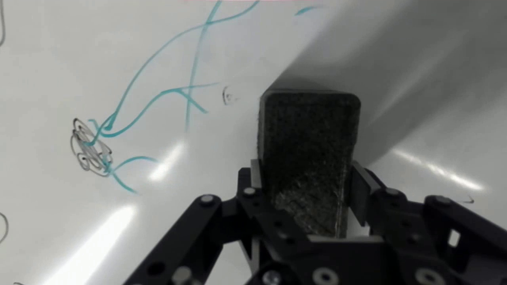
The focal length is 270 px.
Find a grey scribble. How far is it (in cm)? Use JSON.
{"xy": [94, 158], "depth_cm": 16.1}
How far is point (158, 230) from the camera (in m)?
0.169
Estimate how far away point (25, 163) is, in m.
0.159
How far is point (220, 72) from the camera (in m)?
0.151
